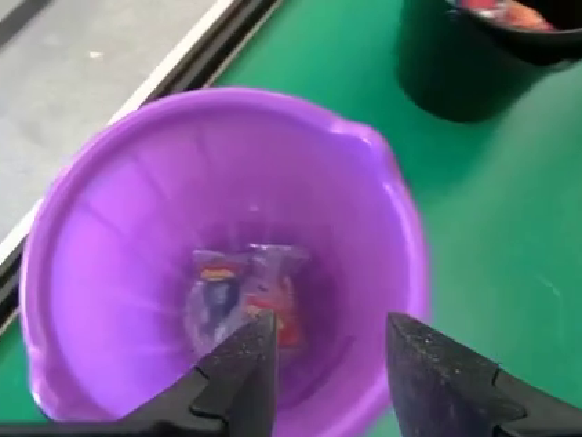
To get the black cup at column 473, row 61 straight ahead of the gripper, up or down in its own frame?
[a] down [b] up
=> [b] up
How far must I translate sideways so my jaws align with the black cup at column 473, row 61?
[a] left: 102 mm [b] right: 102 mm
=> [b] right: 102 mm
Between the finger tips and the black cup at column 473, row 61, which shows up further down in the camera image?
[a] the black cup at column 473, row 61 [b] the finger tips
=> [b] the finger tips
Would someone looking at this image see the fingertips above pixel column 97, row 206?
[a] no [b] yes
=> [a] no
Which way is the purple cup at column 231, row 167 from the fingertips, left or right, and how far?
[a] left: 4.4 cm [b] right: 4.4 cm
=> [a] left: 4.4 cm
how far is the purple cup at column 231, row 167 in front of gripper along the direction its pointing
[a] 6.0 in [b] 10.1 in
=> [a] 6.0 in
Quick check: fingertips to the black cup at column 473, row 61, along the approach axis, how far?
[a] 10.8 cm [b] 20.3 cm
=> [b] 20.3 cm
